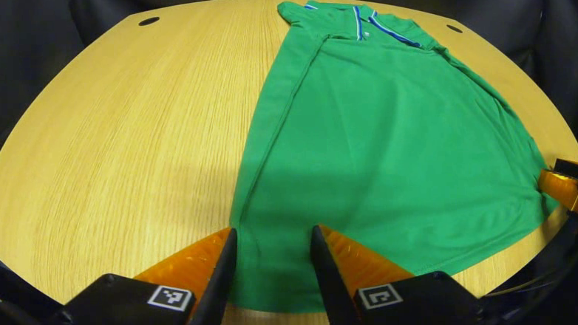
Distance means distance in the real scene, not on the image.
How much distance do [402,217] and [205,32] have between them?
406 millimetres

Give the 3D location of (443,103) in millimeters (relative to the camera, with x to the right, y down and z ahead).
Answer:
(186, -73, 230)

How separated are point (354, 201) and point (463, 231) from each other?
106mm

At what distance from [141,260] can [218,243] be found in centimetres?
6.9

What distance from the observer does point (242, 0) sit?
449 mm

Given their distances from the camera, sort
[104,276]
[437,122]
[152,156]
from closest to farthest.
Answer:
[104,276]
[152,156]
[437,122]

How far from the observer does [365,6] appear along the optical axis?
1.327ft

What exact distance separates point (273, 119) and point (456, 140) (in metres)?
0.189

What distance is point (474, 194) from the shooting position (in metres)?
0.168

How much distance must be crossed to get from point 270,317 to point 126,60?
0.411 metres

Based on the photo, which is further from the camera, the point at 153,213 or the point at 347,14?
the point at 347,14

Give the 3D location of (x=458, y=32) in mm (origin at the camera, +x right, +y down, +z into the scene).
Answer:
(482, -386, 429)

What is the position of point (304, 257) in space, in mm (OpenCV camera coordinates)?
(11, 72, 145)

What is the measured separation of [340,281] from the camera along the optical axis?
92 mm

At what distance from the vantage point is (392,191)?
6.71 inches

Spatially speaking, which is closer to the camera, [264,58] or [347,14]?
[264,58]

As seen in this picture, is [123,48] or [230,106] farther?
[123,48]

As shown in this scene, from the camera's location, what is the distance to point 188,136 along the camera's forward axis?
0.642 ft

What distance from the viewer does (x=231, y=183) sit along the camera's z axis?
0.566 feet

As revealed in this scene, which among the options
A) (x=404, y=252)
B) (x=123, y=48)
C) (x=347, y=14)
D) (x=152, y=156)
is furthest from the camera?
(x=347, y=14)

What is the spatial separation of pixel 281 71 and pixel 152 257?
0.795ft

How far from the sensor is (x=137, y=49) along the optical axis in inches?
11.66

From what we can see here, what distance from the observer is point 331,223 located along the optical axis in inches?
6.25
